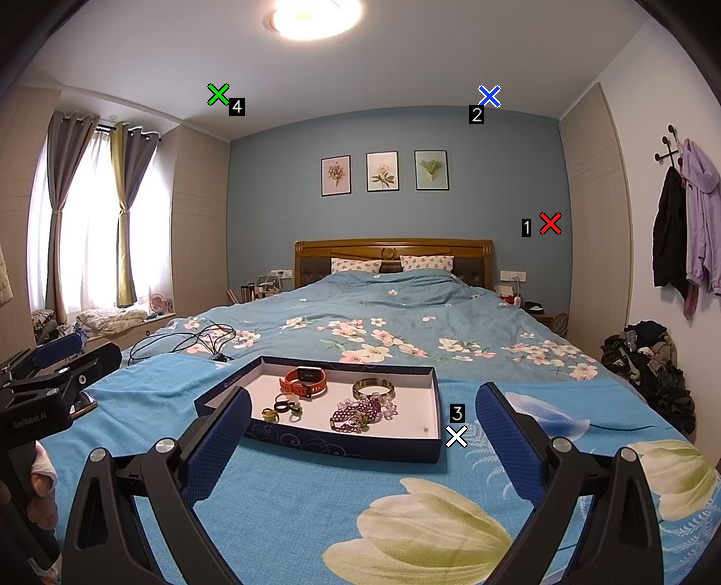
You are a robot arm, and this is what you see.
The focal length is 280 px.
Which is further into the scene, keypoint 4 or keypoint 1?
keypoint 1
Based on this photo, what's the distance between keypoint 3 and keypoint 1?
2.55 metres
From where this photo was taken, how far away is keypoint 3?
0.28 metres
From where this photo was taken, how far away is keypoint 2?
1.70 metres
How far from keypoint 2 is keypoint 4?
2.35 metres
